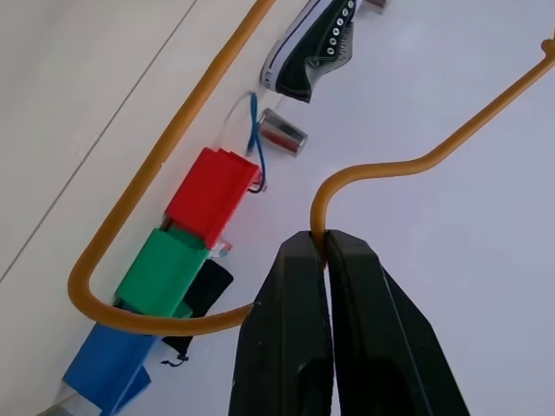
Query: distance from camera to the surface at <177, 117>, in metres? Digits only.
Result: 0.110
Query: Which of the surface at <147, 296> and the surface at <92, 127> is at the greater distance from the camera?
Result: surface at <147, 296>
Query: please estimate depth for the surface at <286, 80>
Answer in metres. Digits only.
Result: 0.523
Query: Distance of the surface at <258, 79> from the lens, in metres? Digits only.
Result: 0.526
Query: How far is the surface at <92, 127> from the surface at <177, 117>, in metres? Digits only.
Result: 0.176
